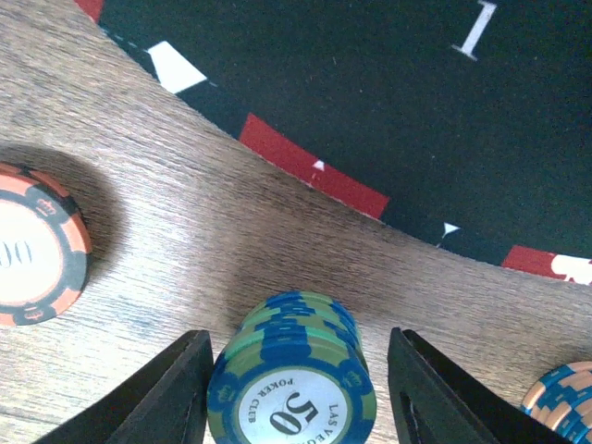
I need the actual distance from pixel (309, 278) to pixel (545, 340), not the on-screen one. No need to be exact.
8 cm.
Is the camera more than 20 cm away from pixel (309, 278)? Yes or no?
No.
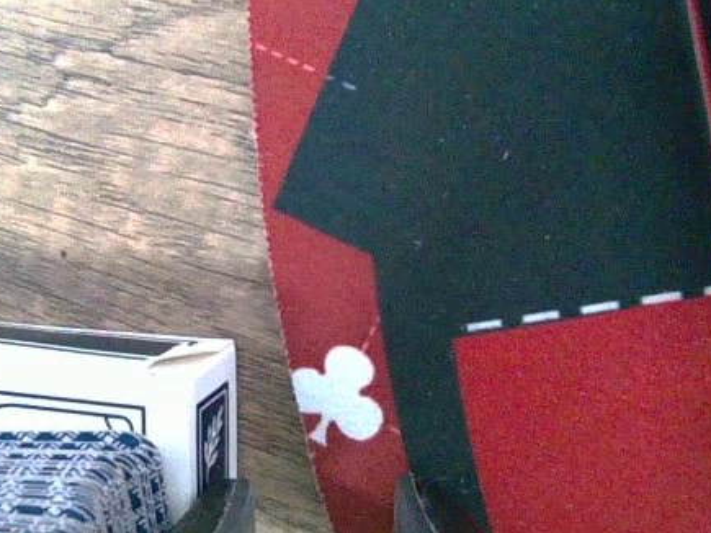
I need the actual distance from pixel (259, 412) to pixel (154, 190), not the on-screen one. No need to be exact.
4 cm.
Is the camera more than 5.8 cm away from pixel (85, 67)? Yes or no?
Yes.
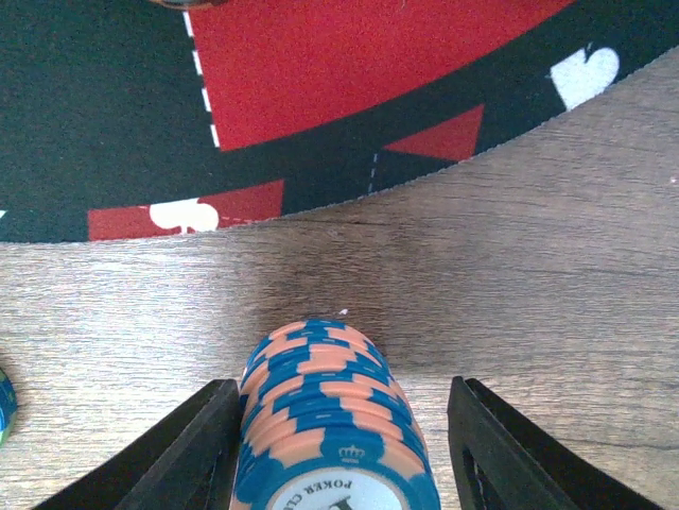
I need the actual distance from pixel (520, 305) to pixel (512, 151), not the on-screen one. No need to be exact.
4 cm.
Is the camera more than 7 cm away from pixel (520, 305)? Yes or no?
Yes.
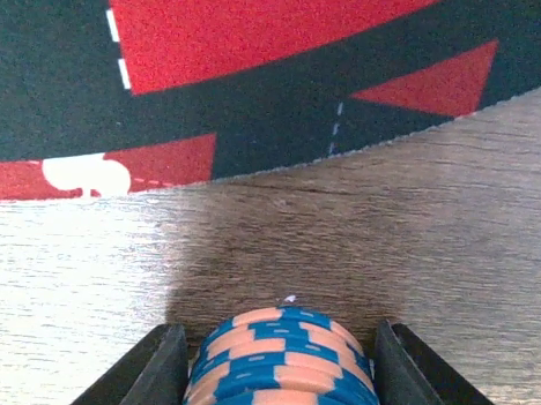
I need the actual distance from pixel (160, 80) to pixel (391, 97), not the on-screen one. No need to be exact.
4 cm.
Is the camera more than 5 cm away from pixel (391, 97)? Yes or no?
Yes.
